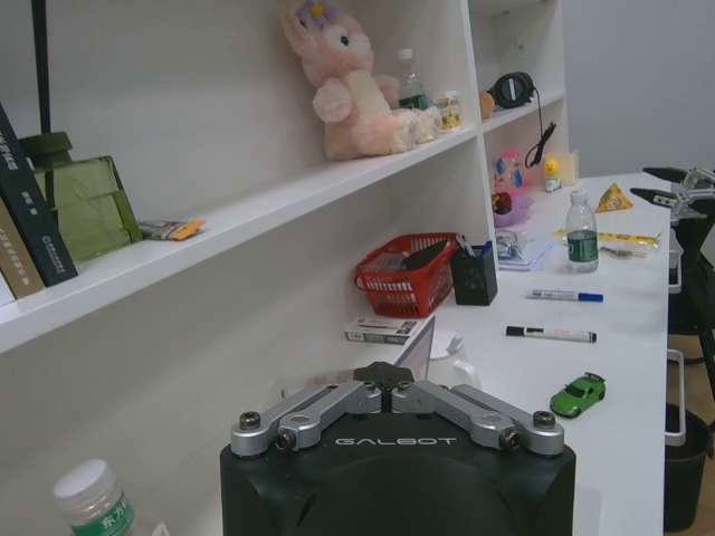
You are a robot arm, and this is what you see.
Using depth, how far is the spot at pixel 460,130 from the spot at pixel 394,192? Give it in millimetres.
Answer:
246 mm
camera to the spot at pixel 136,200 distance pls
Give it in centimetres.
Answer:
58.3 cm
